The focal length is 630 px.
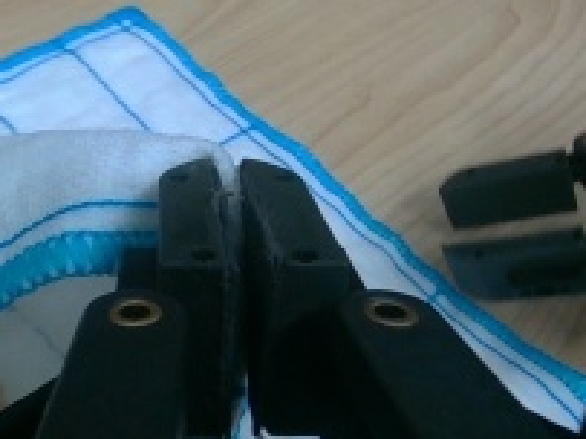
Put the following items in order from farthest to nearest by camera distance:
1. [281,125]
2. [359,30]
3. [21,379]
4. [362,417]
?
[359,30] → [281,125] → [21,379] → [362,417]

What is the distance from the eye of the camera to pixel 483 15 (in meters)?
0.359

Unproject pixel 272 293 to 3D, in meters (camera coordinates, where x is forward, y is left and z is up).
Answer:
(0.080, 0.003, -0.009)

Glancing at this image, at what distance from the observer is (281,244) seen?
8.4 centimetres

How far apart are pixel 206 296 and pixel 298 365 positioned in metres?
0.015

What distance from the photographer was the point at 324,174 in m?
0.254

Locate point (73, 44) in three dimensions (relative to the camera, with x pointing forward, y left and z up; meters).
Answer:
(0.257, 0.095, 0.076)

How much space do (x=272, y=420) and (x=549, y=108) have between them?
280 mm

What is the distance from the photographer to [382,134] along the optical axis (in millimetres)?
281

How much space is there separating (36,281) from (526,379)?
6.61 inches

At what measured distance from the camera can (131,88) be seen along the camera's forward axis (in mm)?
253

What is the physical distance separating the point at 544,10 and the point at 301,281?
1.156ft

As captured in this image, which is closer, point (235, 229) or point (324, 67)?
point (235, 229)

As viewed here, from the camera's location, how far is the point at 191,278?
7.8 centimetres

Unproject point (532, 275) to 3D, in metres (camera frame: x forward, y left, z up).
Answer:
(0.206, -0.070, -0.017)

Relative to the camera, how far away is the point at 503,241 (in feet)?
0.687

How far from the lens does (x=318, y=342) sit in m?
0.082

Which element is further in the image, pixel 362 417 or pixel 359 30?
pixel 359 30

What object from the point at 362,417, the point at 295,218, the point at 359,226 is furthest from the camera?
the point at 359,226

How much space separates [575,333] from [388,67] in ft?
0.459

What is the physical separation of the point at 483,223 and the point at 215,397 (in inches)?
6.93

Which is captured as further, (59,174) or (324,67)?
(324,67)

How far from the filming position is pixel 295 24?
312 millimetres
